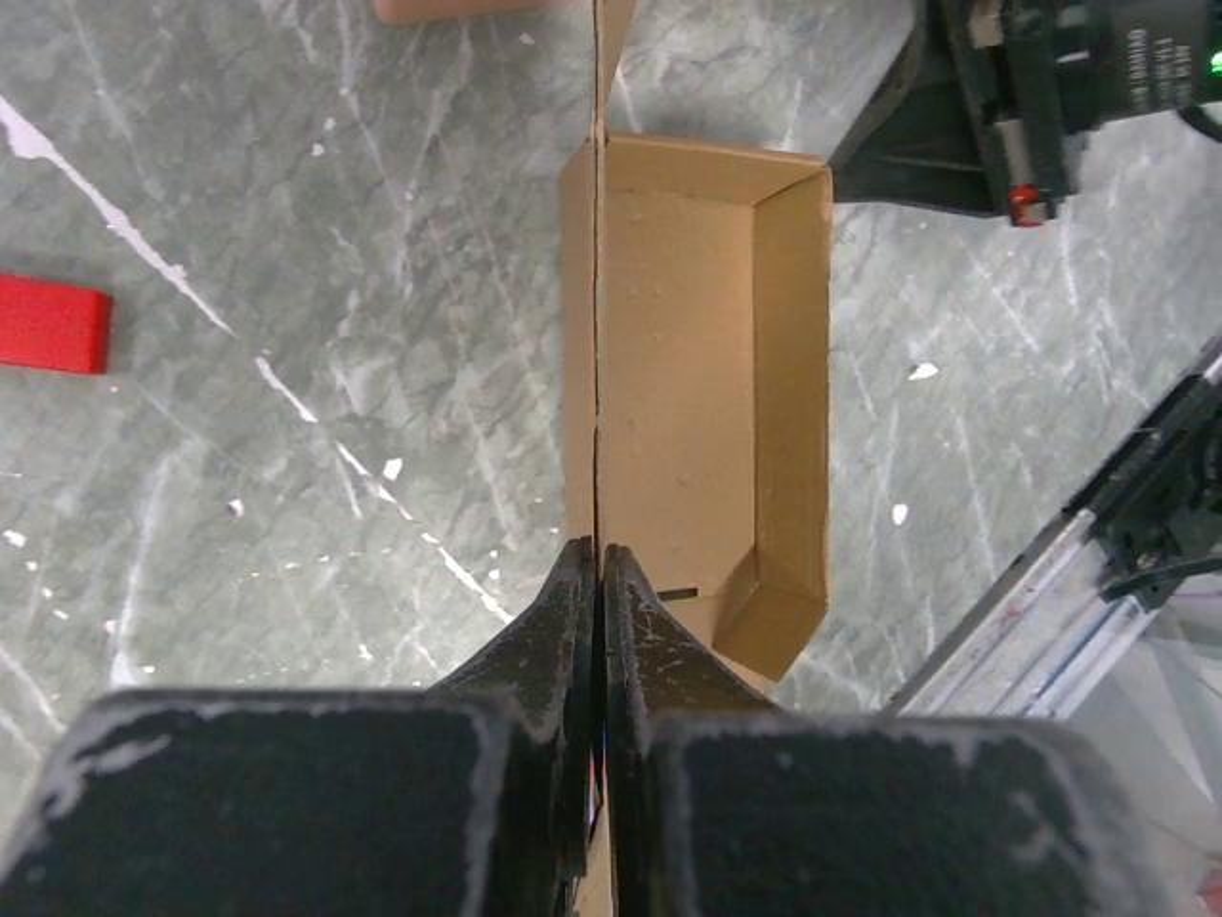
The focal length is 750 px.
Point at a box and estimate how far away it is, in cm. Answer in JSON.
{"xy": [697, 243], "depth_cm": 31.9}
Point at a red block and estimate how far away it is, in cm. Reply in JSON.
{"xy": [52, 323], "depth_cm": 24.3}
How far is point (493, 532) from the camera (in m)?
0.31
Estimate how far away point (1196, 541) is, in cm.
41.9
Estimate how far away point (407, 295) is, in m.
0.29
